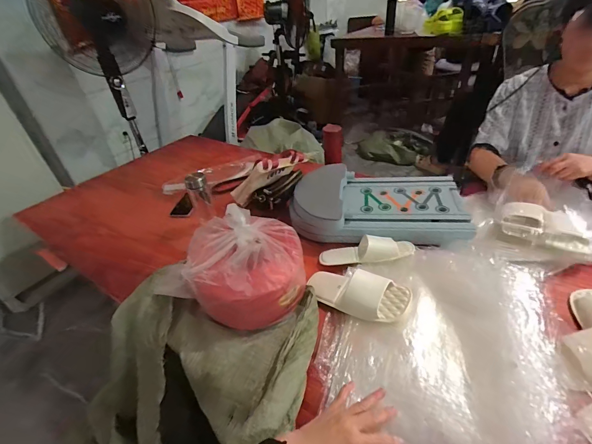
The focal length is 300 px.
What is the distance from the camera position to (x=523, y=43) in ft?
3.773

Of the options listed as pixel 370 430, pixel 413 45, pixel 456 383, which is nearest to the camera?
pixel 370 430

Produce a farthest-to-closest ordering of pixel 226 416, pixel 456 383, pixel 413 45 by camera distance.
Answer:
pixel 413 45 → pixel 226 416 → pixel 456 383

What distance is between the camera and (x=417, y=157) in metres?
2.068

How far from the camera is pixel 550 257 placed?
0.721 m

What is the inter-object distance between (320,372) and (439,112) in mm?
2049

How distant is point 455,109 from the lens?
1.884 meters

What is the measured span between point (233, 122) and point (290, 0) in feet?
3.026

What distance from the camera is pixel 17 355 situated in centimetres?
118.1

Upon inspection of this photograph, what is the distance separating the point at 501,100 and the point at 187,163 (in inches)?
52.67

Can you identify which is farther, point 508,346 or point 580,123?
point 580,123

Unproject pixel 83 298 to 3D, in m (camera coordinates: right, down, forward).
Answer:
(-0.892, 0.323, 1.279)

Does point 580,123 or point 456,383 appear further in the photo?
point 580,123

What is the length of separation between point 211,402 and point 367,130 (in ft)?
8.092

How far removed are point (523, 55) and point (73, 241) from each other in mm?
1794

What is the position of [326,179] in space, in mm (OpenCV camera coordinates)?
(97, -135, 972)

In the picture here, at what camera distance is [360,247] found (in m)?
0.823

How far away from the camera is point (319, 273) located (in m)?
0.785

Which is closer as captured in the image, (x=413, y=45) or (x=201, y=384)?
(x=201, y=384)

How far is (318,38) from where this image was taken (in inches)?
95.17

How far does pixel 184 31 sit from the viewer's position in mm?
1619

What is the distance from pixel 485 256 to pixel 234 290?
20.48 inches

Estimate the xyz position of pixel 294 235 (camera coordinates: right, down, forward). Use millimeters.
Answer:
(-4, 34, 761)
